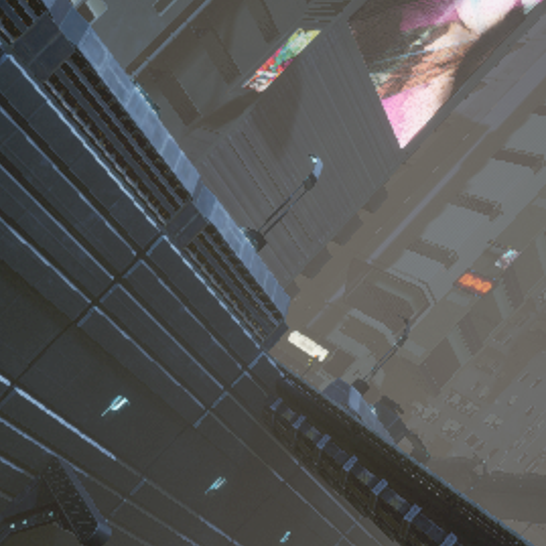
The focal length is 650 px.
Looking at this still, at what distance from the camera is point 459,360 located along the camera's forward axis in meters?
60.5

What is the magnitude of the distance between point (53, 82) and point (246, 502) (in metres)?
16.6

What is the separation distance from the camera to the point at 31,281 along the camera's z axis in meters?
17.0

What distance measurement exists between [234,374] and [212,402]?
128 cm

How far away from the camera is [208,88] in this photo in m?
34.1

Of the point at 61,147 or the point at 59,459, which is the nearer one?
the point at 61,147

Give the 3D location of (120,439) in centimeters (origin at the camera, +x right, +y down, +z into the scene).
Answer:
(-499, 550, 2039)

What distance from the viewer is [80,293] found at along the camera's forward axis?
1789 centimetres

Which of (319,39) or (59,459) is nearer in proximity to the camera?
(59,459)

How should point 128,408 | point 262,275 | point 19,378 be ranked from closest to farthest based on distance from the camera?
1. point 19,378
2. point 128,408
3. point 262,275

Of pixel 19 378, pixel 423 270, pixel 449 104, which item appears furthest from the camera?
pixel 423 270

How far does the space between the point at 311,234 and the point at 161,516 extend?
760 inches

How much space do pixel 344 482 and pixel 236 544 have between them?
7943 millimetres

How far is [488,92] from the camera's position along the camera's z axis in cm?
7140

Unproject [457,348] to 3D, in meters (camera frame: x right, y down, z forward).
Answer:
(16.73, 7.24, 59.65)

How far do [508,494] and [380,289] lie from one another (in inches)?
941

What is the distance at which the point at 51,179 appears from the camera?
16540mm

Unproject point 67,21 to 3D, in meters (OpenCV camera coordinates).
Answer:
(-5.04, -5.95, 16.76)

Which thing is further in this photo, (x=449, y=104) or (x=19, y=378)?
(x=449, y=104)

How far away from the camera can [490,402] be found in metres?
75.0

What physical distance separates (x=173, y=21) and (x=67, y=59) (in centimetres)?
1772

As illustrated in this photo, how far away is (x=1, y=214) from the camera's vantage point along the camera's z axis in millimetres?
16253

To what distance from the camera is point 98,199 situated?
1740 centimetres
